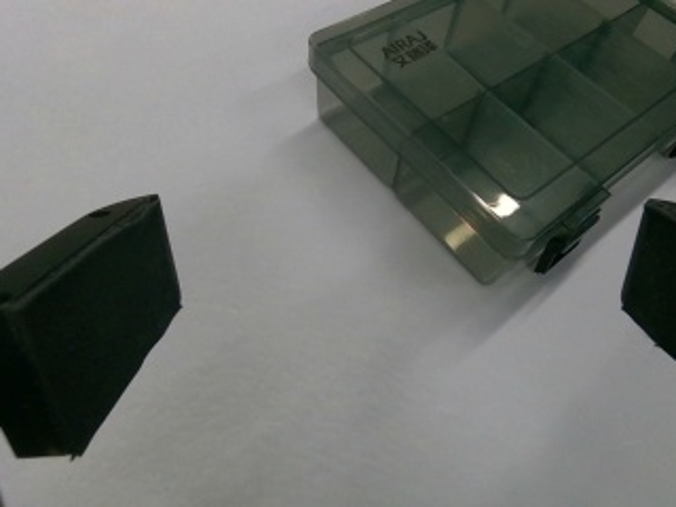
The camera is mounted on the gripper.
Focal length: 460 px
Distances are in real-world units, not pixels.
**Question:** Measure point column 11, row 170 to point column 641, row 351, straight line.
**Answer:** 29.3 centimetres

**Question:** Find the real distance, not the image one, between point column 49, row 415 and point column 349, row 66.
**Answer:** 17.9 centimetres

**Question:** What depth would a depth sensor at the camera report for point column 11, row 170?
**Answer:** 22.2 centimetres

